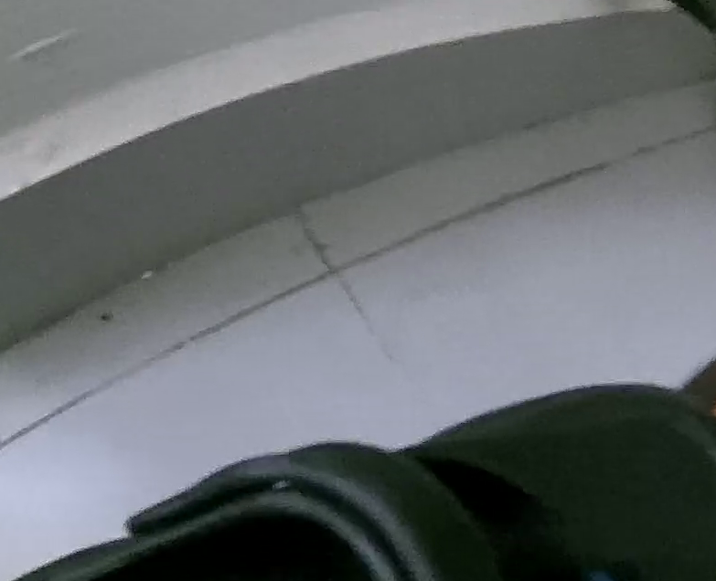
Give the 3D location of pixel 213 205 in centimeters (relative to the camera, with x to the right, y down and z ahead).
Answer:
(-5.3, -3.2, 24.4)

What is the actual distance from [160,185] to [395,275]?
10.5cm

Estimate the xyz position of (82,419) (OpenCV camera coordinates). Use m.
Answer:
(-0.102, 0.043, 0.230)

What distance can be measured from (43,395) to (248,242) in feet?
0.328

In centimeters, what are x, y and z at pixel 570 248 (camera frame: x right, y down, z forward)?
(9.5, -2.1, 29.7)

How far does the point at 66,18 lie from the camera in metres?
0.156

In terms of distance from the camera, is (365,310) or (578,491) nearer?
(578,491)

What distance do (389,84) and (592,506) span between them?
15.6cm

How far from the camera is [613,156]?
0.329 m

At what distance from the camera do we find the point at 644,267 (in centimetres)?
29.9

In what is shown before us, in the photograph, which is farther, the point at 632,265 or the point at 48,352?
the point at 632,265

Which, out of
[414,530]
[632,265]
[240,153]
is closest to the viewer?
[414,530]

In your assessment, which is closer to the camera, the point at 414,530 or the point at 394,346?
the point at 414,530

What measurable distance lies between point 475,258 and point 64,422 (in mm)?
177

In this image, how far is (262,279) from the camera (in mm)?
265

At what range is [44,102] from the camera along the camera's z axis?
0.571 ft

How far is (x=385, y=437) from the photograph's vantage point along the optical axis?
243 millimetres

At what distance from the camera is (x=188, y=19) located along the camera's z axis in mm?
181

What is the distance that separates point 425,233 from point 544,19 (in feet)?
0.337

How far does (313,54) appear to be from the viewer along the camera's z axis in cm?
20.8

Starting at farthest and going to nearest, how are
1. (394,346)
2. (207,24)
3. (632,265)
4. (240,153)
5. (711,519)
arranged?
(632,265)
(394,346)
(240,153)
(207,24)
(711,519)

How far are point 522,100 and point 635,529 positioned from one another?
0.204 meters

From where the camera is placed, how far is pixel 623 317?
0.283 m
